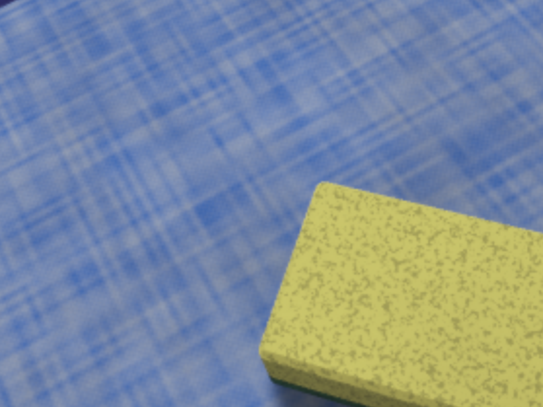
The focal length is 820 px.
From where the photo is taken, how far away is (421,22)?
30.6cm

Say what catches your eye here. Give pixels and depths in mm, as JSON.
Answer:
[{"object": "sponge", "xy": [444, 322], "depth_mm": 222}]

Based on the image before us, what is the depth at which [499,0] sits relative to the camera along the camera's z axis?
306mm

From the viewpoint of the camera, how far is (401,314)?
225 mm

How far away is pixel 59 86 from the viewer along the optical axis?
312mm

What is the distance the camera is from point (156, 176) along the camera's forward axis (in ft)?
0.94

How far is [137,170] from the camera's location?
29.0 cm
